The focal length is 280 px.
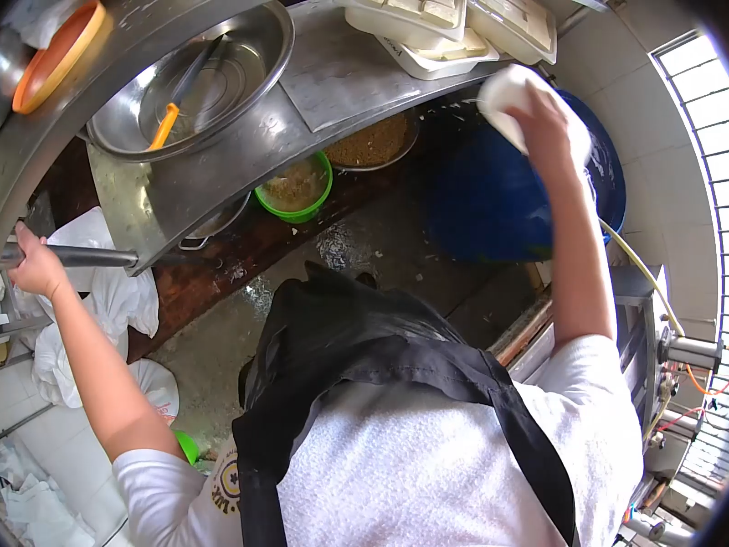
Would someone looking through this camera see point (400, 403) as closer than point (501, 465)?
No

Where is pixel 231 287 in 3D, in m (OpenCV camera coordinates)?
(-0.641, 0.066, 1.246)

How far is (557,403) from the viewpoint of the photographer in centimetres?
18.0

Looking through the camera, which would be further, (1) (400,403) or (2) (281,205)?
(2) (281,205)

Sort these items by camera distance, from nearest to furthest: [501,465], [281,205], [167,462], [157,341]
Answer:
1. [501,465]
2. [167,462]
3. [281,205]
4. [157,341]

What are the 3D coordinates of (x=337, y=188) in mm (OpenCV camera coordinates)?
(-128, -416, 1322)

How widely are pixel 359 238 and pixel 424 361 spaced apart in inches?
48.97

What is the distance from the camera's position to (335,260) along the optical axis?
141.6 centimetres

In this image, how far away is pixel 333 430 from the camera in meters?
0.192

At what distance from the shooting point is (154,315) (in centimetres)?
110.0

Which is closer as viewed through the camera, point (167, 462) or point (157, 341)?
point (167, 462)

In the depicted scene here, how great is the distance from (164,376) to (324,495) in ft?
5.226

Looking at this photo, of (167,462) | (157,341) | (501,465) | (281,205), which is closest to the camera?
(501,465)

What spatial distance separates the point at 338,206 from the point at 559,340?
116.4 cm

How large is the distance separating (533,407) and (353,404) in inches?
6.04

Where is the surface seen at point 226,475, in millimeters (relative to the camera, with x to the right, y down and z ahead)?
(-107, 161, 160)

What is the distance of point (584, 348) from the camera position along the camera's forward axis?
255 mm

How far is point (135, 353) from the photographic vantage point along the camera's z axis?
1066 mm

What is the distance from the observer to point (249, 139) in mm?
546

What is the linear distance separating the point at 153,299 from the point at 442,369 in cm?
140.2

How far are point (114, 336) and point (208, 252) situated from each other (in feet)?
2.021

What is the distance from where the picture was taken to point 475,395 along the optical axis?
7.29 inches

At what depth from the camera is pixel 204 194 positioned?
52.5cm
